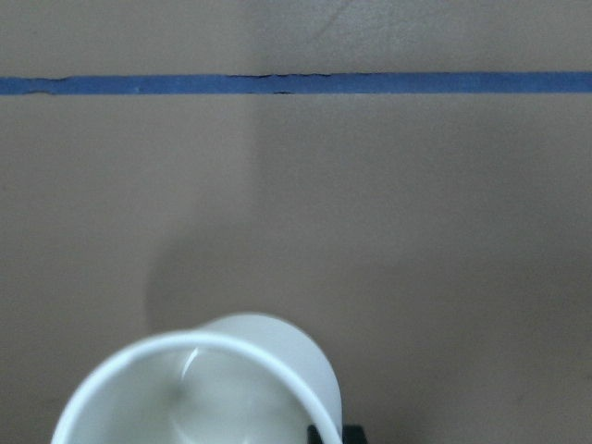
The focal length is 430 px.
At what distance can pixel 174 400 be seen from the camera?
0.681ft

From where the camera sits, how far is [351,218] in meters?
0.214

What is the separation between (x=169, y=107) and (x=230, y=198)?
57mm

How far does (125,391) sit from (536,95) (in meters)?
0.231

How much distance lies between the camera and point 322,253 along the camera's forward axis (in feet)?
0.707

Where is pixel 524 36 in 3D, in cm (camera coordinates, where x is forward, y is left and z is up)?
(20.4, -10.9, 8.8)

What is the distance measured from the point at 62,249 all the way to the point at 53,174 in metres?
0.041

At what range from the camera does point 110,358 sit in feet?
0.747

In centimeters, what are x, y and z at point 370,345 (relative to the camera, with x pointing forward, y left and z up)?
(21.3, -3.6, -6.2)

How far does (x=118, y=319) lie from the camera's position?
8.94 inches

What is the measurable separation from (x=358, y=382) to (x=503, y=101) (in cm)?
15.5

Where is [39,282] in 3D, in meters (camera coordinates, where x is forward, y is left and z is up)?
(0.232, 0.140, -0.034)

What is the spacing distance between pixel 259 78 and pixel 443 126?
9.5cm

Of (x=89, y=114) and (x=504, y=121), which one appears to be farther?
(x=89, y=114)

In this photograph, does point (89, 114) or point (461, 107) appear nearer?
point (461, 107)

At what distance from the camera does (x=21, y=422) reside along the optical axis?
0.233 metres

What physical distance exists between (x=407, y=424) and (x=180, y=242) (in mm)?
146

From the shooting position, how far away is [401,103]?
21.1cm

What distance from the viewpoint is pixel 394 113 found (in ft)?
0.692

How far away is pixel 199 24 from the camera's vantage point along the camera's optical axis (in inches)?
8.71
